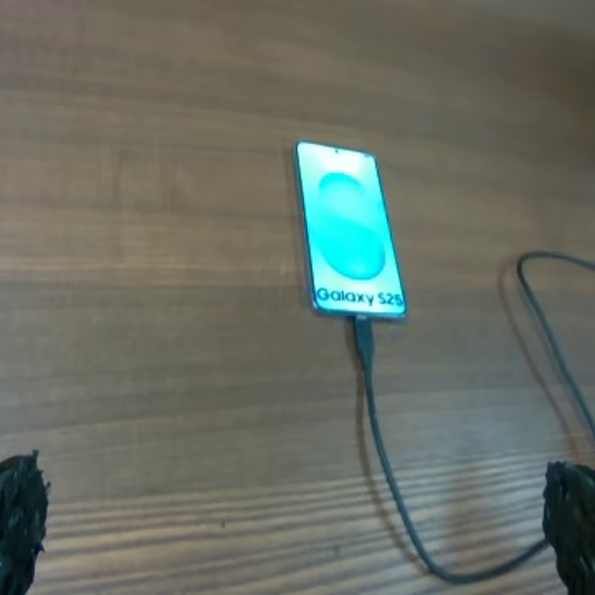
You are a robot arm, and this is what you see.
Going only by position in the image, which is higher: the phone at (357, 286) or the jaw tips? The phone at (357, 286).
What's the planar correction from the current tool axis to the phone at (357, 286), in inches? Right 1.4 in; down 3.2 in.
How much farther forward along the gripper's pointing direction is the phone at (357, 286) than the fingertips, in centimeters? 26.2 cm.
